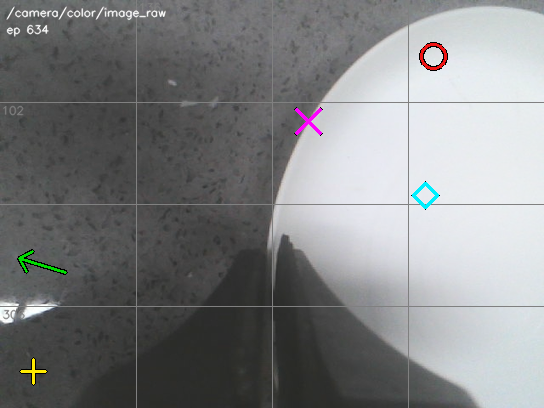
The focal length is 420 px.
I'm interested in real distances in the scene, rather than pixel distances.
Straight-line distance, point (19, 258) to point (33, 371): 0.031 m.
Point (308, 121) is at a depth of 0.146 m.
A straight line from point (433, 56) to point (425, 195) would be 0.051 m long.
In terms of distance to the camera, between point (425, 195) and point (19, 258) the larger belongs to point (425, 195).
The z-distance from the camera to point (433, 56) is 0.153 m.
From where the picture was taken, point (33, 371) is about 0.116 m away.
